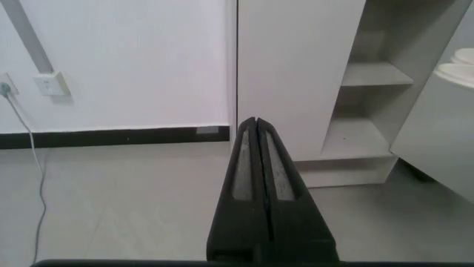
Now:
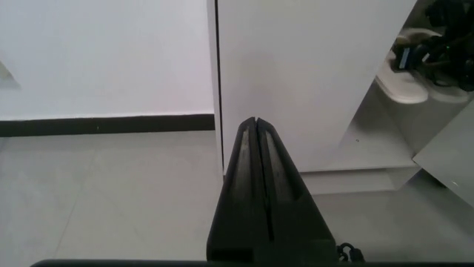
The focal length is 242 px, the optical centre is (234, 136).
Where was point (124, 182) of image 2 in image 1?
[151, 180]
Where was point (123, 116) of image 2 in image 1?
[151, 128]
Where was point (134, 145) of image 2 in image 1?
[159, 153]
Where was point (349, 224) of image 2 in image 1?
[344, 209]
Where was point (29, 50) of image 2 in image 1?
[88, 74]
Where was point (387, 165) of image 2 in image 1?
[368, 154]
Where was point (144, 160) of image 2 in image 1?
[168, 163]
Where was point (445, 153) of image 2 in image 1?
[408, 139]
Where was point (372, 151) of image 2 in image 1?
[355, 145]
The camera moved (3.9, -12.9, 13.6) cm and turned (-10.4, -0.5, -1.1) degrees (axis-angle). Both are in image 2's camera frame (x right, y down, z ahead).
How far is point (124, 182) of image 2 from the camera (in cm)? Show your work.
Match in image 1: (151, 180)
Lens distortion: small
Without the rotation = (151, 180) rotated by (10.4, 0.5, 1.1) degrees = (154, 134)
Shift in y = 134 − 182 = -48 px
Pixels from centre = 134 − 136 = -2 px
Depth = (focal length × move down − pixels from centre × move ahead) / shift = (242 × (-12.9) − (-2) × 13.6) / (-48) = (-3121.8 − (-27.2)) / (-48) = -3094.6 / (-48) = 64.5 cm
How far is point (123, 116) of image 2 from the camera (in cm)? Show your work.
Match in image 1: (151, 128)
Lens distortion: small
Without the rotation = (151, 128) rotated by (10.4, 0.5, 1.1) degrees = (152, 82)
Shift in y = 82 − 116 = -34 px
Pixels from centre = 82 − 136 = -54 px
Depth = (focal length × move down − pixels from centre × move ahead) / shift = (242 × (-12.9) − (-54) × 13.6) / (-34) = (-3121.8 − (-734.4)) / (-34) = -2387.4 / (-34) = 70.2 cm
